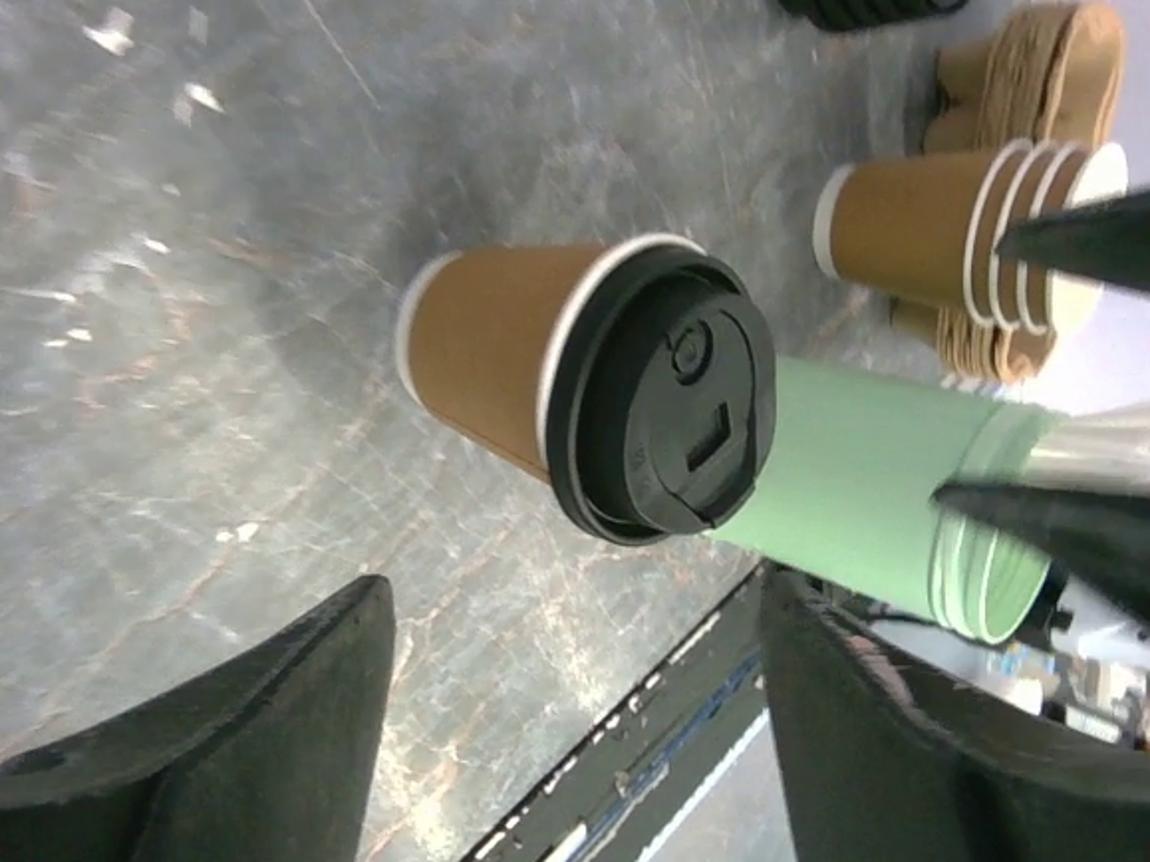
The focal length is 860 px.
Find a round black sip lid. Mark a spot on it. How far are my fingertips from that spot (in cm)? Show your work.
Where the fingertips would meet: pixel (572, 587), depth ≈ 14.9 cm
Round black sip lid: pixel (660, 406), depth ≈ 23.1 cm
Ahead = object depth - fingertip depth = 23.1 - 14.9 = 8.2 cm
Right of the fingertips ≈ 2.2 cm
Down from the fingertips ≈ -3.8 cm
Straight-line distance = √(ahead² + right² + down²) = √(8.2² + 2.2² + (-3.8)²) = 9.3 cm
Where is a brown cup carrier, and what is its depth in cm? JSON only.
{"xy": [1029, 84], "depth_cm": 46.1}
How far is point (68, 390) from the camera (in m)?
0.23
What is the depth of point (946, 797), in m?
0.07
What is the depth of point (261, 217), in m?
0.25
